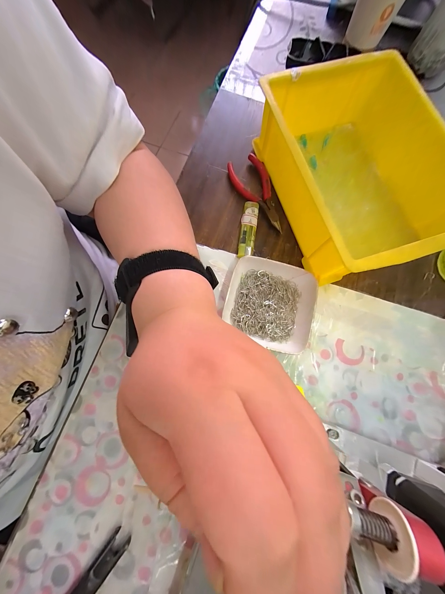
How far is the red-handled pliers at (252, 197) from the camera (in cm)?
25.9
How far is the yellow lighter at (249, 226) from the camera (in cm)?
24.8
